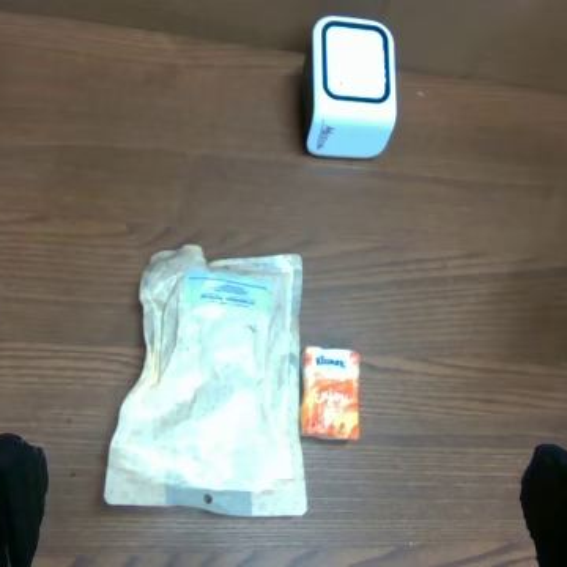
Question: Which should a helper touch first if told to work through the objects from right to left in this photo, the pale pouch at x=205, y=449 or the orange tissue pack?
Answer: The orange tissue pack

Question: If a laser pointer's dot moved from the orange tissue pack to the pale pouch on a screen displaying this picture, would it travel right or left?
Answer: Left

